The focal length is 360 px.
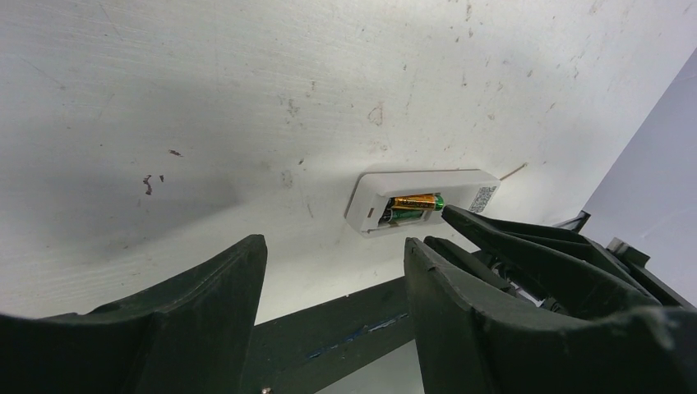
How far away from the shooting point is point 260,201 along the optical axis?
17.4 centimetres

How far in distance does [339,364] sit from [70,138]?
30.3 cm

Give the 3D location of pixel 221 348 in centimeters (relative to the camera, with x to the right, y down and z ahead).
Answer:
(-3.5, 4.1, 9.9)

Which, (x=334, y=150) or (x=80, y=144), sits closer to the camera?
(x=80, y=144)

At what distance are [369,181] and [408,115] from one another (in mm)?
45

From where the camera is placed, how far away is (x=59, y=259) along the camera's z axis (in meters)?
0.130

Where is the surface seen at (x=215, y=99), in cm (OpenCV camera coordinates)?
(-4.9, -3.8, 13.4)

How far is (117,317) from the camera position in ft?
0.206

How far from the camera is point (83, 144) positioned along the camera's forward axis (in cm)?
11.5

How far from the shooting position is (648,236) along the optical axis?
65.4 cm

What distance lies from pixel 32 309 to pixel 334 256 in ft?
0.508

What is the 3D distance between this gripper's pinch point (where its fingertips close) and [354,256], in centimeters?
11.0

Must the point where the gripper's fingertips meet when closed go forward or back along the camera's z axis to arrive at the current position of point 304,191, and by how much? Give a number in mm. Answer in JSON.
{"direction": "forward", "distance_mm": 40}

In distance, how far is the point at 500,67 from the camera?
0.240 metres

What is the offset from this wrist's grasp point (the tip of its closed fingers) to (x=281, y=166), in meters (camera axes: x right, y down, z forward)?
(-0.026, -0.034, 0.021)

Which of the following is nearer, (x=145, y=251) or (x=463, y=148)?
(x=145, y=251)

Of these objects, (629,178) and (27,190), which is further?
(629,178)

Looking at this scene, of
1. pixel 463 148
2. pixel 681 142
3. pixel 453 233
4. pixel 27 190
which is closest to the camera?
pixel 27 190

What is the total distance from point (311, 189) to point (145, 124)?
0.289 feet

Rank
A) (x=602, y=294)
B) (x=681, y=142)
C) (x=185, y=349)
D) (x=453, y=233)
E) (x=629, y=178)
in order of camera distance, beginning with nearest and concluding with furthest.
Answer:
1. (x=185, y=349)
2. (x=602, y=294)
3. (x=453, y=233)
4. (x=681, y=142)
5. (x=629, y=178)

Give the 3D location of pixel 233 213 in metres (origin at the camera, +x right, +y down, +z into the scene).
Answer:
(-0.054, 0.006, 0.168)

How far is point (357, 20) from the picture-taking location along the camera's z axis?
15.3 centimetres

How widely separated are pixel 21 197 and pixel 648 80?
0.657m

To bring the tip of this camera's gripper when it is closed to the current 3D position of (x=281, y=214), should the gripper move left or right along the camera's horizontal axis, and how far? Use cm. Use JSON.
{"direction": "left", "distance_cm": 2.9}

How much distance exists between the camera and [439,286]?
9.3 centimetres

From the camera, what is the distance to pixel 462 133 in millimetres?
256

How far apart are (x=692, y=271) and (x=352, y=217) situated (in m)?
0.724
